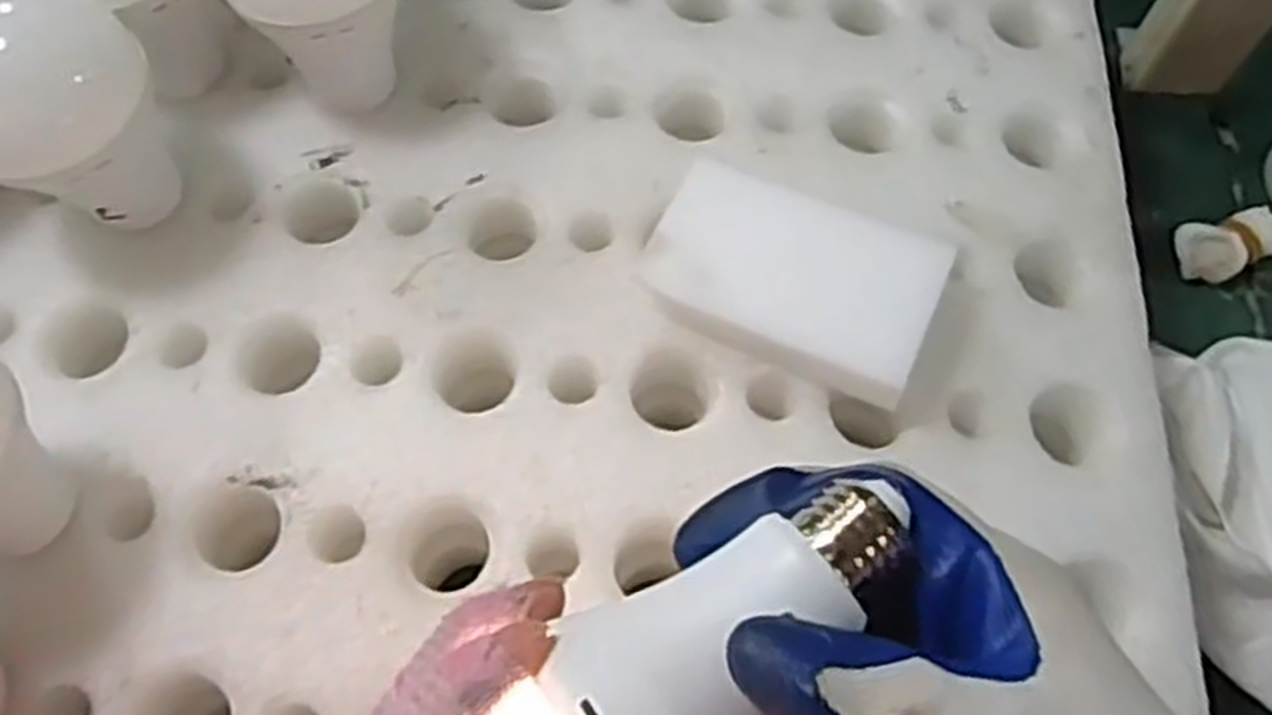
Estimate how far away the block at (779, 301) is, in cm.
37.7
